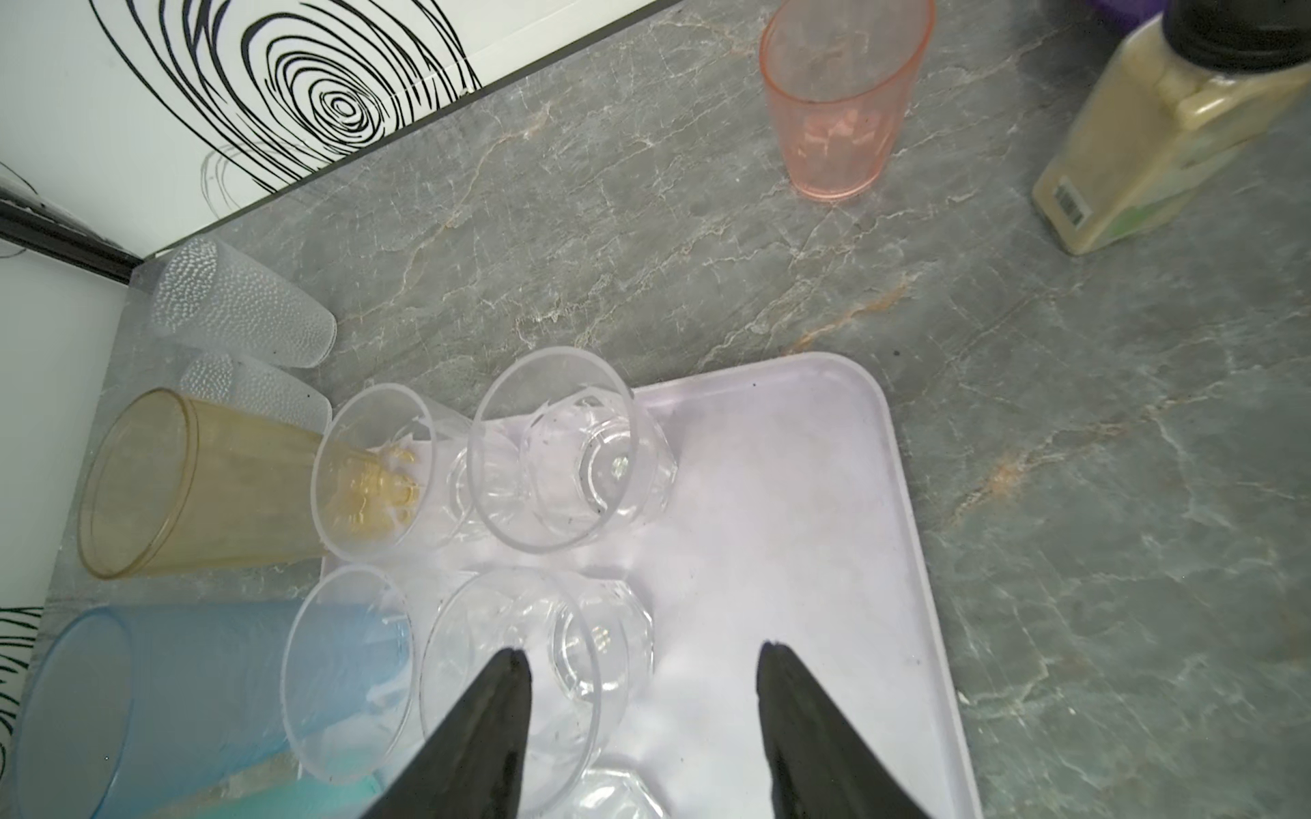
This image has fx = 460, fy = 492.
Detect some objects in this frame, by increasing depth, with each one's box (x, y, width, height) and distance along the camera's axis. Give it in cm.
clear glass: [12, 601, 286, 218], 17.4 cm
clear glass: [79, 389, 244, 190], 21.1 cm
white tray: [411, 354, 570, 465], 23.8 cm
clear glass: [150, 237, 187, 130], 32.5 cm
clear glass: [179, 351, 152, 84], 32.6 cm

